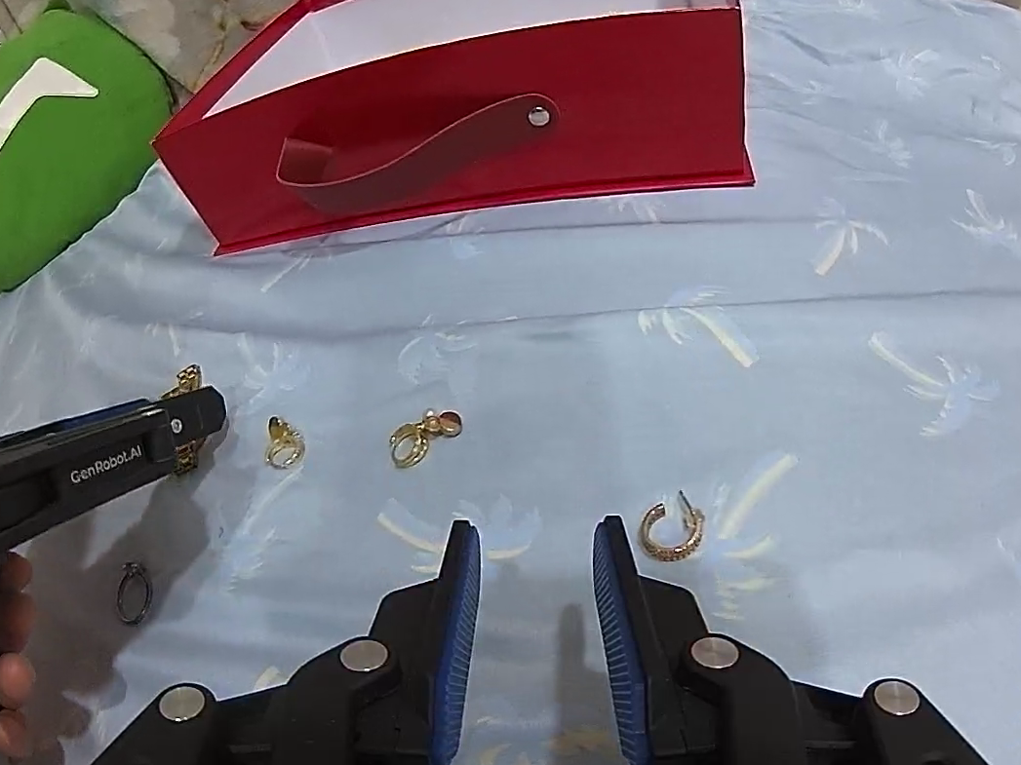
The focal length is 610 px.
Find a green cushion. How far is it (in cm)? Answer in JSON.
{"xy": [73, 157], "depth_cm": 44.2}
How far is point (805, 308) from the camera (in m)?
0.212
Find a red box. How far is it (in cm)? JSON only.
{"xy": [567, 59], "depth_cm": 23.3}
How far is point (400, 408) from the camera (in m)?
0.217
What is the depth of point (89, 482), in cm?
12.9
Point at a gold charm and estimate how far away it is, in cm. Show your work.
Pixel: (410, 442)
Opposite edges: (391, 456), (456, 413)
Size in the image = √((456 - 391)² + (456 - 413)²) = 78 px
Real size ≈ 2.7 cm
Distance from the camera = focal length × real size / size in the image = 610 × 2.7 / 78 = 21.1 cm
